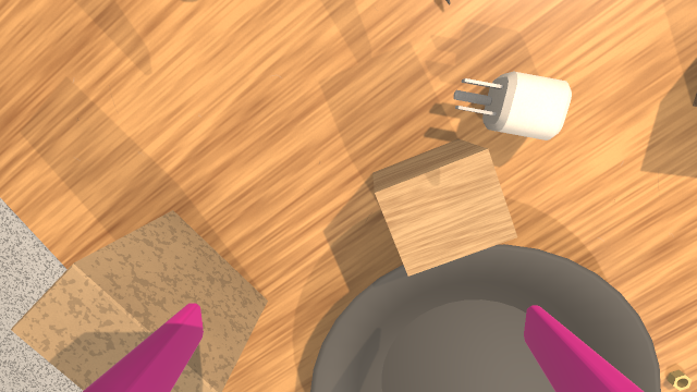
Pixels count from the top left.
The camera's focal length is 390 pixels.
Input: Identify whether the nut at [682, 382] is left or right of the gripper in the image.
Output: right
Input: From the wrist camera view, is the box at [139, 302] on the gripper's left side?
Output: Yes.
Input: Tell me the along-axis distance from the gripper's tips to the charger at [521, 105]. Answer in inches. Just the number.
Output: 3
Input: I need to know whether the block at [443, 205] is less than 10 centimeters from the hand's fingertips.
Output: Yes.
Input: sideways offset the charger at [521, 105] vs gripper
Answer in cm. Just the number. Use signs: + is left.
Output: -7
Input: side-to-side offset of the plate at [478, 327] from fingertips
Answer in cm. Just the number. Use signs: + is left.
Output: -7
